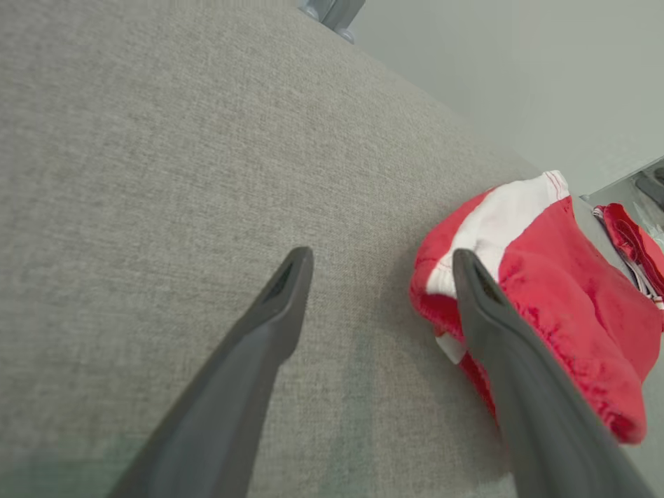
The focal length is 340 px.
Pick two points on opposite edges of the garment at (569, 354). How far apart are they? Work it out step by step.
Real size ≈ 14.8 cm
Opposite edges: (461, 206), (634, 443)
Size in the image = √((634 - 461)² + (443 - 206)²) = 293 px
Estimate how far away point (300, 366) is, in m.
0.120
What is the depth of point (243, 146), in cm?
14.8
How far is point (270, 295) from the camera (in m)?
0.086
